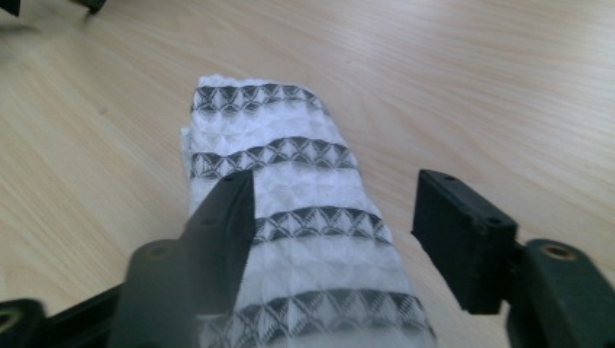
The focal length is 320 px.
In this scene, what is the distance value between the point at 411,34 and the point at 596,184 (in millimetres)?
145

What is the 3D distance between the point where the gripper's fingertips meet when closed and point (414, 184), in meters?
0.06

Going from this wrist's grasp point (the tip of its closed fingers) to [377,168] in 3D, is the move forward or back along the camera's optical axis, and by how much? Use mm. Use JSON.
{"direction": "forward", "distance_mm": 48}

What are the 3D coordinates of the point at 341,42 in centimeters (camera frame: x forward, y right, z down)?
(22.4, 2.5, -9.3)

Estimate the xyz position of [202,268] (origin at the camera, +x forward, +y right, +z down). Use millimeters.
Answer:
(68, -23, 21)

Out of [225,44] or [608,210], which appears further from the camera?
[225,44]

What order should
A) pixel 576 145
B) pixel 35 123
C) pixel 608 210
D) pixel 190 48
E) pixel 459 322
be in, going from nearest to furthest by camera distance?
1. pixel 459 322
2. pixel 608 210
3. pixel 576 145
4. pixel 35 123
5. pixel 190 48

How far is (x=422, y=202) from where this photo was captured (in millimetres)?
91

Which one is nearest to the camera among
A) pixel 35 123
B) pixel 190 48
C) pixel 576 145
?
pixel 576 145

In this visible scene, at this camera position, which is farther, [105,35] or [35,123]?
[105,35]

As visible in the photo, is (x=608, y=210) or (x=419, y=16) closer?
(x=608, y=210)

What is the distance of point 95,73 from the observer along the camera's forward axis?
8.72 inches

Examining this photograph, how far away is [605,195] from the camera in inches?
5.70

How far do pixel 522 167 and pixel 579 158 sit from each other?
0.097ft

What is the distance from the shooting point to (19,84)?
0.22 meters

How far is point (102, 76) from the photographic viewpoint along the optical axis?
0.720 feet

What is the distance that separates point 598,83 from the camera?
0.612 ft

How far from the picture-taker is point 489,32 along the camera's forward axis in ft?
0.73

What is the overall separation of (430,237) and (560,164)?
116 mm

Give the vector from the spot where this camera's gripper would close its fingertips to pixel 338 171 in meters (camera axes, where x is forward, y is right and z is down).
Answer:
(0.039, 0.006, -0.007)

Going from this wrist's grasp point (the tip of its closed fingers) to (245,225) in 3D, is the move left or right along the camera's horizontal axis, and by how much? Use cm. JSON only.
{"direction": "left", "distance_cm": 2.6}

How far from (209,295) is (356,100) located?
14.8cm

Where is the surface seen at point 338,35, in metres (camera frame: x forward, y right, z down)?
(0.230, 0.023, -0.101)

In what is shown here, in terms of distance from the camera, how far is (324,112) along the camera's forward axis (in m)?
0.18

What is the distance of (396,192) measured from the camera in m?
0.15

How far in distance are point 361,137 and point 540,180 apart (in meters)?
0.09

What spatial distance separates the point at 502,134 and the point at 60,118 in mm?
262
